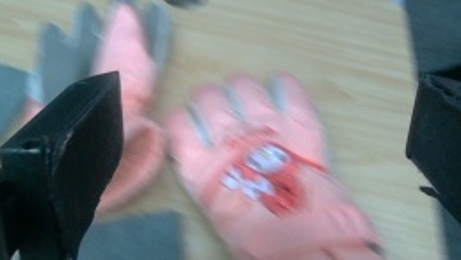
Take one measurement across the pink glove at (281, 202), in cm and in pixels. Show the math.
Actual size ≈ 7.3 cm
Edge pixels: (221, 235), (330, 176)
Apparent size = √((330 − 221)² + (235 − 176)²) = 124 px
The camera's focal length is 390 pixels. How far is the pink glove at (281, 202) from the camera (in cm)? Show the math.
Depth = focal length × actual size ÷ apparent size = 390 × 7.3 ÷ 124 = 23.0 cm
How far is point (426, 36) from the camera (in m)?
1.413
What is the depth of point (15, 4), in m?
0.402
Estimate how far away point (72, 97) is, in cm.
8.1
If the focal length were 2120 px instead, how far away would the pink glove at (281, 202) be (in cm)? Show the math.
Depth = focal length × actual size ÷ apparent size = 2120 × 7.3 ÷ 124 = 124.8 cm
